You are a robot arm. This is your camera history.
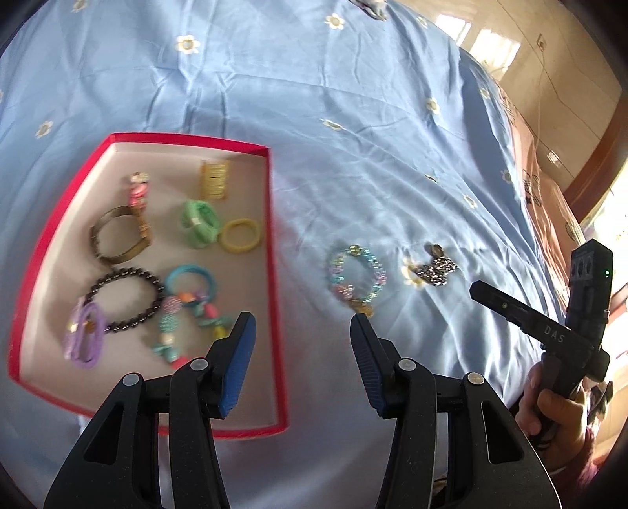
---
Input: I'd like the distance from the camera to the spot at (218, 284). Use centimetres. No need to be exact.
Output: 18 cm
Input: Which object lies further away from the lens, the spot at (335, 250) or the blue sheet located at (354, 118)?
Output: The blue sheet located at (354, 118)
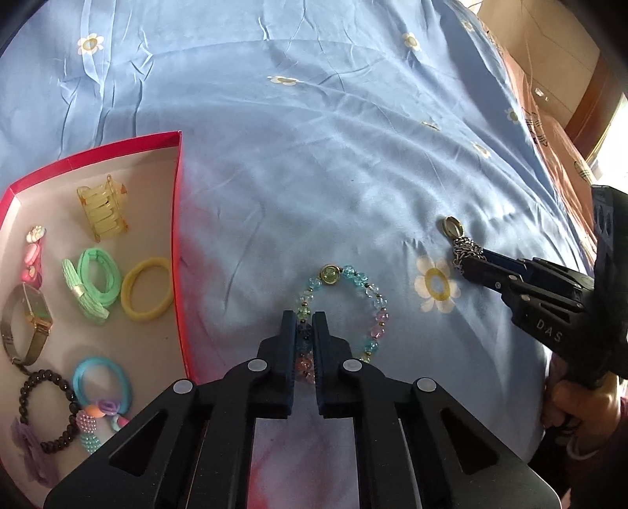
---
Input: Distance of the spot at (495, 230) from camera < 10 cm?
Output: No
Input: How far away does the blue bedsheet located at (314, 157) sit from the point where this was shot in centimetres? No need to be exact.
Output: 19 cm
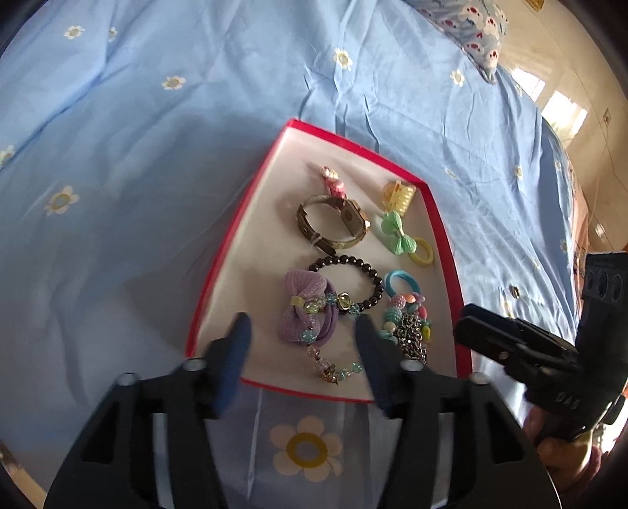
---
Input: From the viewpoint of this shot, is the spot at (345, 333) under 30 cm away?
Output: Yes
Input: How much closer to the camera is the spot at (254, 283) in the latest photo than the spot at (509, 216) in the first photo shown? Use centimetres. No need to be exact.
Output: 34 cm
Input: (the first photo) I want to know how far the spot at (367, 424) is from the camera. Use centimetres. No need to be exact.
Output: 15 cm
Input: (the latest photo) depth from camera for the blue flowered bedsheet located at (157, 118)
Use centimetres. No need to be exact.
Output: 26 cm
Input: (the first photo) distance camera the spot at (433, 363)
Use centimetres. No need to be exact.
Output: 18 cm
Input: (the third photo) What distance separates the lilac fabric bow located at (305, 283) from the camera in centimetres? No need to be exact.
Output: 16 cm
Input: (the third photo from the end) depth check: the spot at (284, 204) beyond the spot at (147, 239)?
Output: Yes
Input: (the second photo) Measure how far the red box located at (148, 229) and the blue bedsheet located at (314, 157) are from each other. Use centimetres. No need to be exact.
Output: 14 cm
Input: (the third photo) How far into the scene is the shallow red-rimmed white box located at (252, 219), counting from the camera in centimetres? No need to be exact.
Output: 19 cm
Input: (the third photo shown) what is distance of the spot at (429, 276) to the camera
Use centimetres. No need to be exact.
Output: 23 cm
